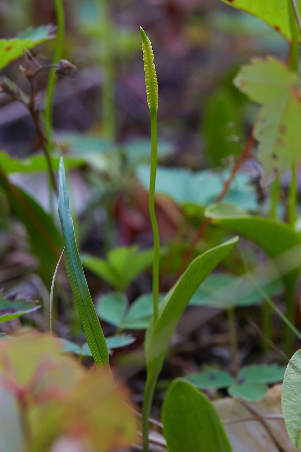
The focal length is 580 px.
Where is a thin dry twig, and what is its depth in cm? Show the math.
Location: (52, 293)
Opposite edges: (50, 334), (63, 247)
Size in the image = sqrt((63 - 50)^2 + (334 - 247)^2) = 88 px
Real size: about 3.4 cm
Depth = focal length * real size / size in the image = 580 * 3.4 / 88 = 22.4 cm
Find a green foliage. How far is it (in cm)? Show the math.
Location: (79, 278)
Opposite edges: (61, 158), (99, 364)
Size in the image = sqrt((99 - 61)^2 + (364 - 158)^2) = 209 px
Real size: about 8.1 cm
Depth = focal length * real size / size in the image = 580 * 8.1 / 209 = 22.5 cm
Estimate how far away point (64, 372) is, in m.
0.17
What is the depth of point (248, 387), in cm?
27.0
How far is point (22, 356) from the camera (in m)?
0.17
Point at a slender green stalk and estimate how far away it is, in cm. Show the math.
Location: (153, 162)
Opposite edges: (142, 29), (156, 322)
Size in the image = sqrt((156 - 142)^2 + (322 - 29)^2) = 293 px
Real size: about 11.1 cm
Depth = focal length * real size / size in the image = 580 * 11.1 / 293 = 22.0 cm
